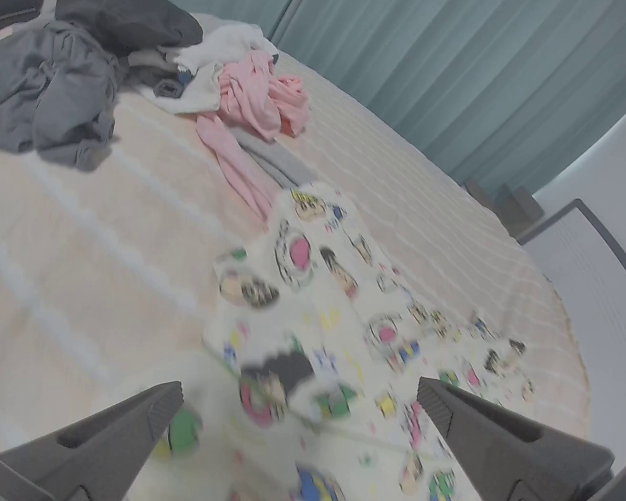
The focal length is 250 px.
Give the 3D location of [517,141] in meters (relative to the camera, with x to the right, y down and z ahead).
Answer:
(1.190, -0.640, 1.154)

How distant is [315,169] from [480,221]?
74.5 cm

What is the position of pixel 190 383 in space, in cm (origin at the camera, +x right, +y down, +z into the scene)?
(-7.4, 8.0, 12.9)

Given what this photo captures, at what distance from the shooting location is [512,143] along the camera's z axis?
1177 millimetres

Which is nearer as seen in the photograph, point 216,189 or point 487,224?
point 216,189

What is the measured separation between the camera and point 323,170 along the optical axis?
1.390 feet

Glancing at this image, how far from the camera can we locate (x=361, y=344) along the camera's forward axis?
22.9 centimetres

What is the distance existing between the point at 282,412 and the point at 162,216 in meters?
0.20

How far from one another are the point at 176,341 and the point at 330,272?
0.501 feet

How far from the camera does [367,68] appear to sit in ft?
3.65

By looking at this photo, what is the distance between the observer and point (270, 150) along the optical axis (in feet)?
1.14

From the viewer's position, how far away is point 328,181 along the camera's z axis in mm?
410

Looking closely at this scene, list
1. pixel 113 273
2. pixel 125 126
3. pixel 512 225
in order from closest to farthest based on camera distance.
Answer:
pixel 113 273 < pixel 125 126 < pixel 512 225

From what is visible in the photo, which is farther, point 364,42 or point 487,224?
point 364,42

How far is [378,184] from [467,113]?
1.07 m

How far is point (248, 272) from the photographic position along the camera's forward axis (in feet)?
0.64

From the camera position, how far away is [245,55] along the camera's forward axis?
1.054 ft

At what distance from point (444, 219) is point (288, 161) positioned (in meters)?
0.50

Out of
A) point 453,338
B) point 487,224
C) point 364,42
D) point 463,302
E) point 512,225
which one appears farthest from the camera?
point 512,225

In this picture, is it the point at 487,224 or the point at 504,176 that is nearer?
the point at 487,224

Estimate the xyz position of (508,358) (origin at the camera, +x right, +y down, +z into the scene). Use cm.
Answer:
(34.6, 18.3, 35.0)

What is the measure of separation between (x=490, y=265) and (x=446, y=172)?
90.3 cm

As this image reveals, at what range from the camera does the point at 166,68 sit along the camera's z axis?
11.67 inches
